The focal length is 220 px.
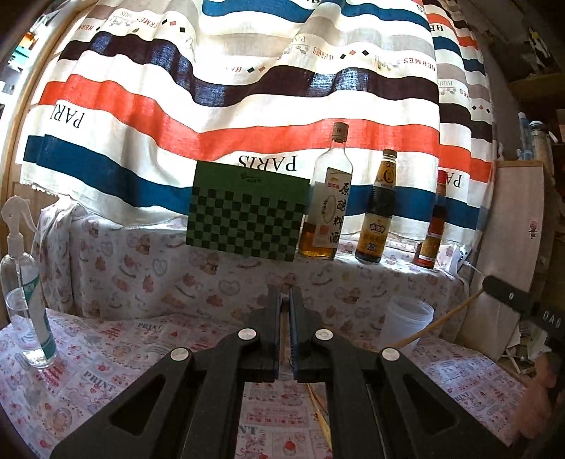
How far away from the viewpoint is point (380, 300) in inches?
15.67

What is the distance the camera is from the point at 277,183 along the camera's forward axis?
31.1 cm

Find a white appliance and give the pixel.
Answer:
(509, 247)

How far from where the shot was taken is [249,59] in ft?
1.17

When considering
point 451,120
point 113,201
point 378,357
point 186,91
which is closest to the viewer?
point 378,357

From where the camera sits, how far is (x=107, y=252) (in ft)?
1.05

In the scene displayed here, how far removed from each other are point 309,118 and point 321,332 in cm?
42.3

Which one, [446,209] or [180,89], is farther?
[446,209]

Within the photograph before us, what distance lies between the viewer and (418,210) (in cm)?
37.6

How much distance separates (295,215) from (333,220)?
0.09m

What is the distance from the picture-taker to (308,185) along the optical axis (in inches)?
12.47

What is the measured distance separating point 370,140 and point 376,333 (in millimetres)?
412

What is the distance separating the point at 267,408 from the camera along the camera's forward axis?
19.6 cm

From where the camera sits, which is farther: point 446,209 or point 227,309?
point 446,209

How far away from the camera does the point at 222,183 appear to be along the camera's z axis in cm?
30.2

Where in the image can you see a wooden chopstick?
[283, 328]

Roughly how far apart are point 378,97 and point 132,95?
0.50 m

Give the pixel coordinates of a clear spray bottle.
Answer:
[25, 293]

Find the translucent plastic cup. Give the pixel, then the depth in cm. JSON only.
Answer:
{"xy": [406, 323], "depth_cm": 30.1}

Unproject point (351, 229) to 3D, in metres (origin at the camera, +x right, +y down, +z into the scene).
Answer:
(0.150, -0.014, 0.448)

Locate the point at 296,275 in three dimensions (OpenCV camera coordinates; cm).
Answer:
(2.6, 6.8, 36.2)

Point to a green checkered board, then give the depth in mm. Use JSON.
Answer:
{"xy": [247, 215], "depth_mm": 317}
